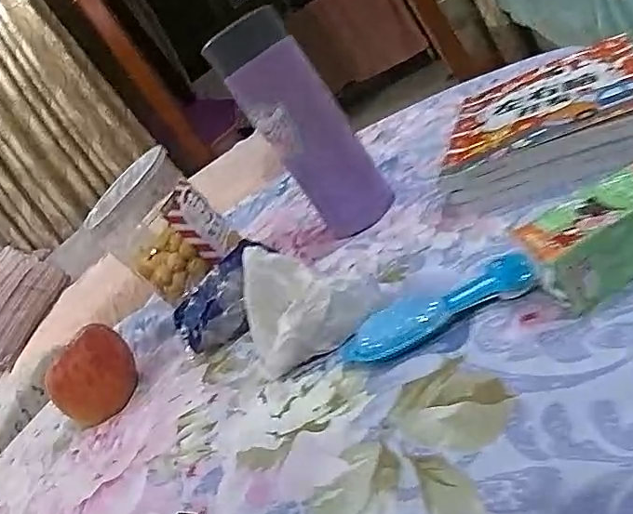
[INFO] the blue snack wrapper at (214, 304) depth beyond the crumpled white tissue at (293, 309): 9.7 centimeters
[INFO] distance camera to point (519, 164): 33.5 centimeters
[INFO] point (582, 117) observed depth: 32.3 centimeters
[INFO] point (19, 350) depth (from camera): 212.7 centimeters
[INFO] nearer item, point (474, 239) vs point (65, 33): point (474, 239)
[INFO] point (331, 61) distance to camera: 366.0 centimeters
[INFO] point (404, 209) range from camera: 43.4 centimeters
